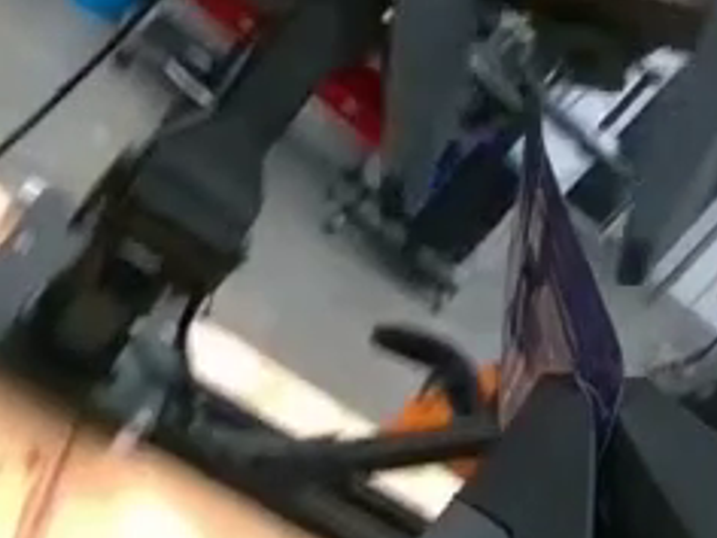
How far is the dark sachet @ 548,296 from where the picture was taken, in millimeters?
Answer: 115 mm
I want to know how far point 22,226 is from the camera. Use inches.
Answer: 26.9 in
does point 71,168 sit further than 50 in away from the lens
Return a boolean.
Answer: True
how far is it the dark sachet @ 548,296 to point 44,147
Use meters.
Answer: 3.058 m
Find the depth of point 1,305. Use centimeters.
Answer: 59.4 cm
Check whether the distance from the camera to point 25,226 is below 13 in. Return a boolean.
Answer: False
